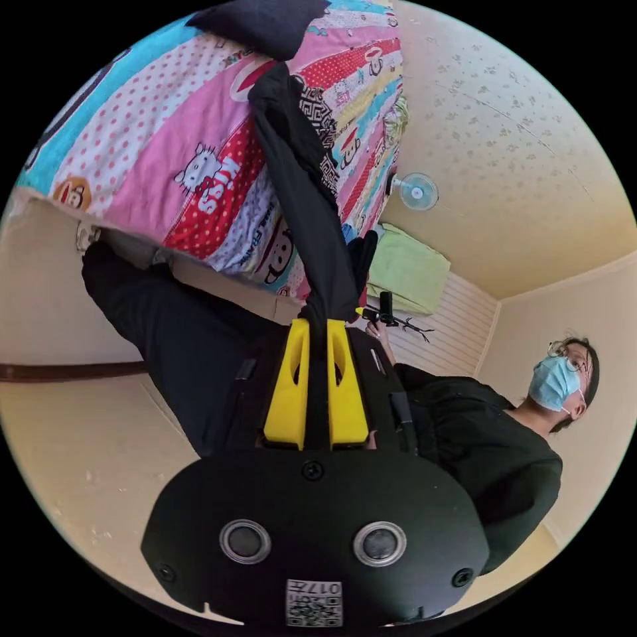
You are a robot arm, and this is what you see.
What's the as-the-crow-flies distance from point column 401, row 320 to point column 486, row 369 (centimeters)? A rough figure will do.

~162 cm

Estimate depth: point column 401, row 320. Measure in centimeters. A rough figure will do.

~230 cm

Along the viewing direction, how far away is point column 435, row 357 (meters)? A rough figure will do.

~2.37 m

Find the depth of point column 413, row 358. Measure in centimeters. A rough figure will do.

~242 cm

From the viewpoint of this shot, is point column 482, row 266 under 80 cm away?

nope

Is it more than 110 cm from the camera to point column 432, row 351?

yep

